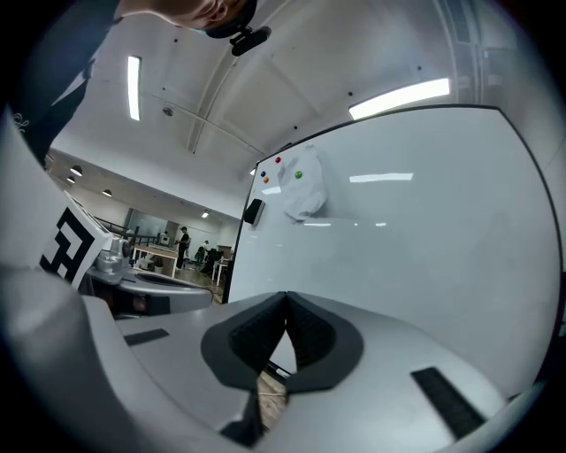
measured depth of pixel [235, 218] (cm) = 362.3
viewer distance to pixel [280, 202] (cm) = 52.5
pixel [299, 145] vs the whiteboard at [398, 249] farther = pixel [299, 145]
